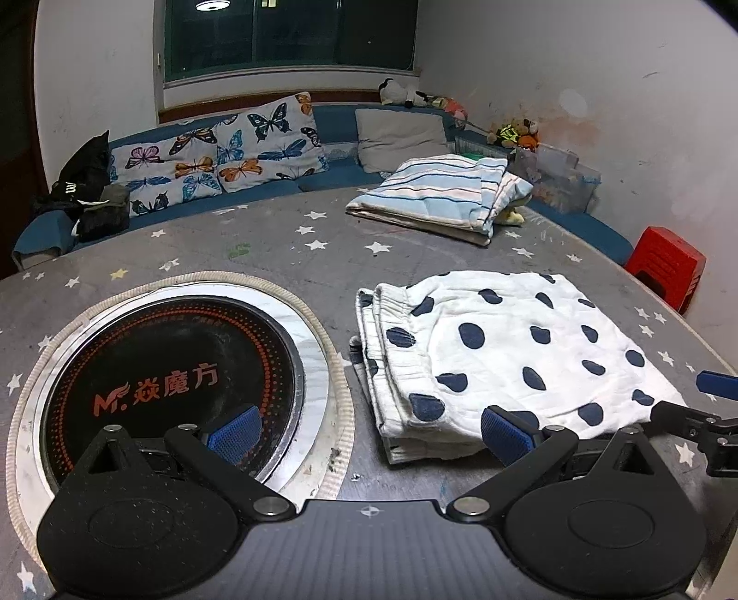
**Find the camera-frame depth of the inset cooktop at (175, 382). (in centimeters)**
23.0

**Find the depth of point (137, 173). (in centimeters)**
128.4

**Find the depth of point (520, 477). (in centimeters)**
7.0

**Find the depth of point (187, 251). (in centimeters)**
37.2

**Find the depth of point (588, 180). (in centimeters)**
135.5

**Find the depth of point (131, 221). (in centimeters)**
121.8

